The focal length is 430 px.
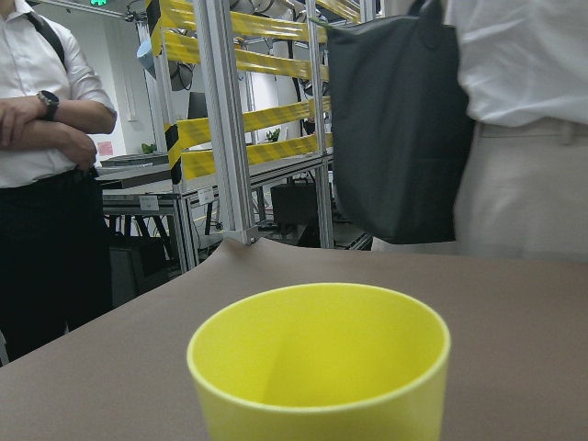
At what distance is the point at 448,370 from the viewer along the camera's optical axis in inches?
11.82

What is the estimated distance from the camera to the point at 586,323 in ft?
1.125

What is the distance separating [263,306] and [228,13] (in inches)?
25.15

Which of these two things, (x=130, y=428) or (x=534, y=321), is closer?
(x=130, y=428)

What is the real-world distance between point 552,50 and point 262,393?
22.25 inches

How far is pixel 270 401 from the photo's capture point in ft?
0.497

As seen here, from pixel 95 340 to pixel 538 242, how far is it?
0.569 meters

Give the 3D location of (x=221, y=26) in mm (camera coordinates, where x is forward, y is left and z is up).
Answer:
(658, 111, 303)

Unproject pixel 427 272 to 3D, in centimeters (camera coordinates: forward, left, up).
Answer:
(50.9, -15.9, -6.0)

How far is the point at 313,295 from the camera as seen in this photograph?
0.161m

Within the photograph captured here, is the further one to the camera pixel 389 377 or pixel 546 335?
pixel 546 335

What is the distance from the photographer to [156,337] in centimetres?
40.4

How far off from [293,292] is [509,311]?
295 mm

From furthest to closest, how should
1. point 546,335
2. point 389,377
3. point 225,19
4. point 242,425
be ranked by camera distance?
point 225,19 → point 546,335 → point 389,377 → point 242,425

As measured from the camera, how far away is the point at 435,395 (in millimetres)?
111

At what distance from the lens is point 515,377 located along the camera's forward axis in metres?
0.286

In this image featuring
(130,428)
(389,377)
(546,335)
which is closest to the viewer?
(389,377)

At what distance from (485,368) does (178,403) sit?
0.706 ft

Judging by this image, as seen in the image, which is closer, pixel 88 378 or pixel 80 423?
pixel 80 423

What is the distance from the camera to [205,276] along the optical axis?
60.0cm

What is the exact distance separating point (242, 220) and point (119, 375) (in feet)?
1.327

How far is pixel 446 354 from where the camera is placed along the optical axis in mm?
117

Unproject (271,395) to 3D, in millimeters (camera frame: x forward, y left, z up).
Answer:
(155, 8, -63)
